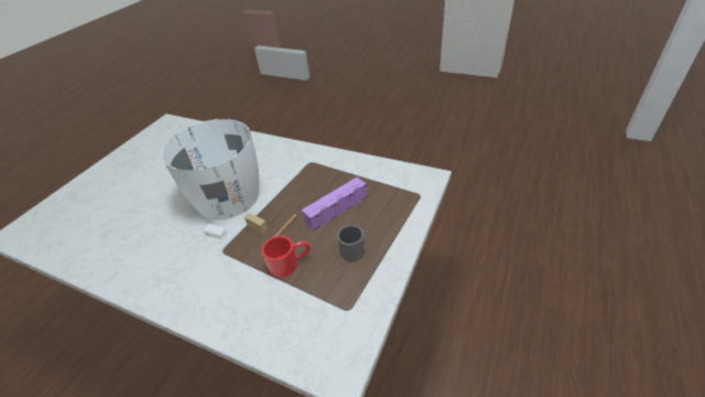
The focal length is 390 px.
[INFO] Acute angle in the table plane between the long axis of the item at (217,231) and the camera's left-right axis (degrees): 22
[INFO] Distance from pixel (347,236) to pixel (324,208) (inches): 4
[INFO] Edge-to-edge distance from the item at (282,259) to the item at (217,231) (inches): 6
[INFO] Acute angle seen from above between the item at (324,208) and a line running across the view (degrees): 40
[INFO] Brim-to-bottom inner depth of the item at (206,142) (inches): 7
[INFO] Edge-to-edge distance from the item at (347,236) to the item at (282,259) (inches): 3
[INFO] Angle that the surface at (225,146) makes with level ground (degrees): 85
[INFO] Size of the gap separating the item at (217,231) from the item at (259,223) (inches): 2
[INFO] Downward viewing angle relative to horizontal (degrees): 43
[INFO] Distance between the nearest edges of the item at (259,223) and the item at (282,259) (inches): 4
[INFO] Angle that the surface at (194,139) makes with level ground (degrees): 88
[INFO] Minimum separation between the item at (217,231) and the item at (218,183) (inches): 1
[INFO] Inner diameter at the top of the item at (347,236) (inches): 2
